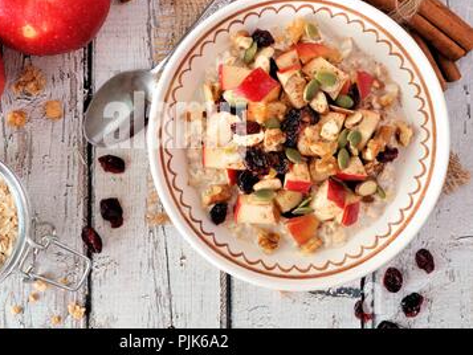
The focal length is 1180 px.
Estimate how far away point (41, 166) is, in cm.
71.2
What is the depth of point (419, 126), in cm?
67.1
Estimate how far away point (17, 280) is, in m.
0.71
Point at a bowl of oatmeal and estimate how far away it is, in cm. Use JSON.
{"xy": [300, 139], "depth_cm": 65.9}
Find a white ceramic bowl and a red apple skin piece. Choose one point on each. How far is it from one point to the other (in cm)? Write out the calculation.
White ceramic bowl: at (408, 166), depth: about 67.4 cm
Red apple skin piece: at (259, 86), depth: about 65.6 cm
Difference across the image: about 9.7 cm
Depth difference = 67.4 - 65.6 = 1.8 cm
Total distance = sqrt(difference across the image^2 + depth difference^2) = sqrt(9.7^2 + 1.8^2) = 9.9 cm
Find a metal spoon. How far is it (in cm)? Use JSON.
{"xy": [139, 85], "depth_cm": 70.1}
